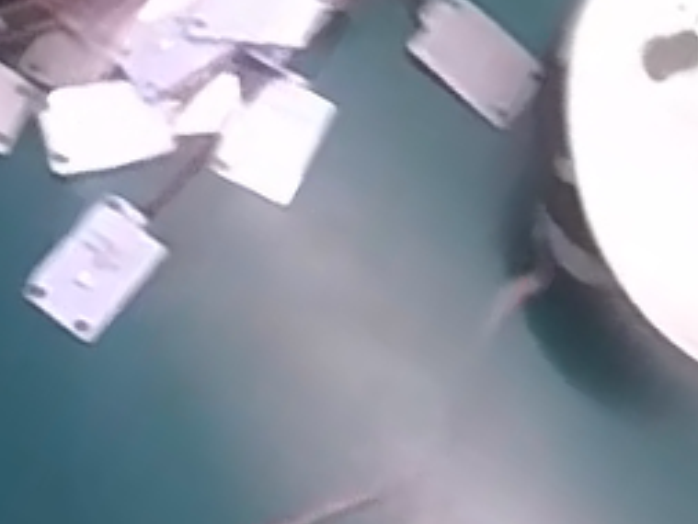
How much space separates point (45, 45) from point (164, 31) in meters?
0.037

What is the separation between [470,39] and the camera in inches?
18.68

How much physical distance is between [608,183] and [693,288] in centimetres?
3.7

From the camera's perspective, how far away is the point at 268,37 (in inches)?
18.49

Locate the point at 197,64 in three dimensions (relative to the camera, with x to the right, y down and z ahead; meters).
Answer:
(-0.046, -0.060, 0.470)

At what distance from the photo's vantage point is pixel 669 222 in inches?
15.95

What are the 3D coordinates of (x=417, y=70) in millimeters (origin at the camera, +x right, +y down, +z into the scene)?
(21, -59, 479)

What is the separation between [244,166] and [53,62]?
68mm

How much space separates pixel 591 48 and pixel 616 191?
3.7 centimetres

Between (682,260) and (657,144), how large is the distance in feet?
0.101

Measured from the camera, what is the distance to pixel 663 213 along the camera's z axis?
0.404 meters

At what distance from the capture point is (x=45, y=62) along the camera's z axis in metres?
0.474

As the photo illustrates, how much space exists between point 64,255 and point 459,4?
14.1cm

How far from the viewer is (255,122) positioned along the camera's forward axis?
47.0cm

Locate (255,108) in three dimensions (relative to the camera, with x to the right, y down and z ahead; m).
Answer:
(-0.028, -0.046, 0.470)

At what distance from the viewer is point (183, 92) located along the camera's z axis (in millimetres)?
473

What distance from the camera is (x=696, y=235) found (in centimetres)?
40.7

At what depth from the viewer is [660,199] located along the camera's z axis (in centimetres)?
40.4
